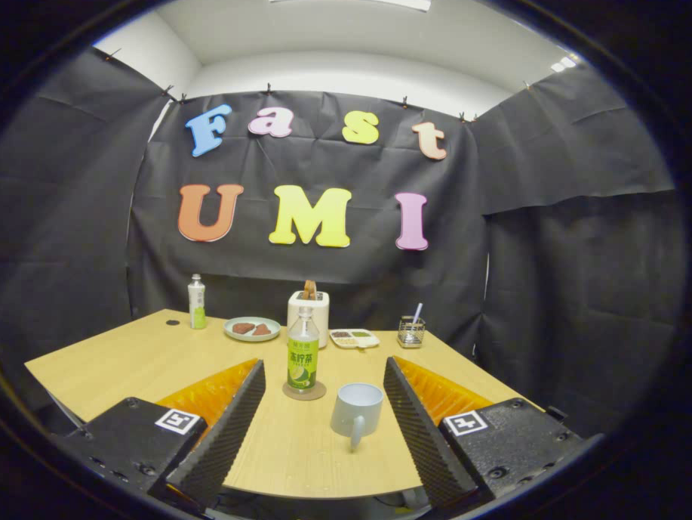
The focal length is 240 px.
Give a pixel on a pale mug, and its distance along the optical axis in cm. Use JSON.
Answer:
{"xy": [357, 411], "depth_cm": 28.8}

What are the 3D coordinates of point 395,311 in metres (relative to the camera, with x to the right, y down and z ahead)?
(0.223, 0.261, 1.062)

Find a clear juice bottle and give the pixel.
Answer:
(302, 351)

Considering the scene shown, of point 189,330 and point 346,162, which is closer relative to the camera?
point 189,330

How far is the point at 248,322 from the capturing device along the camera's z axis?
83.3 cm

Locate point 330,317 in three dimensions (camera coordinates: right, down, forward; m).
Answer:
(-0.063, 0.279, 1.014)

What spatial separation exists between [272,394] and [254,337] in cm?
30.8

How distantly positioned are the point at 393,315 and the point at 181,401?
105.1 cm

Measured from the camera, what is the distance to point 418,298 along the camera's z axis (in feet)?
3.548

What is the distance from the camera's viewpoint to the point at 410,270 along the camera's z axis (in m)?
1.083

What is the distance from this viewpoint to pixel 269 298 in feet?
3.181

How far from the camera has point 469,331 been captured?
1.110 meters

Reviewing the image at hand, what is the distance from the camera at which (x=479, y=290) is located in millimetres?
1117

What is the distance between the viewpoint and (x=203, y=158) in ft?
3.104

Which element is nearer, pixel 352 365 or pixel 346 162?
pixel 352 365

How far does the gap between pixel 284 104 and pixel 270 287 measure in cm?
111.2

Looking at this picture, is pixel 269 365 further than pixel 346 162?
No

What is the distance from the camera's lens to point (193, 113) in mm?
906

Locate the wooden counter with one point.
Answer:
(127, 359)

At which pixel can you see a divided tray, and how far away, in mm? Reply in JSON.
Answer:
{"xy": [354, 338], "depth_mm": 784}

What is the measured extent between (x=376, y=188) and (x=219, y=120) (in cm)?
94.4

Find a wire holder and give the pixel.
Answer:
[411,331]

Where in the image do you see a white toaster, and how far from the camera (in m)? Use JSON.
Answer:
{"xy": [320, 314], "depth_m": 0.695}
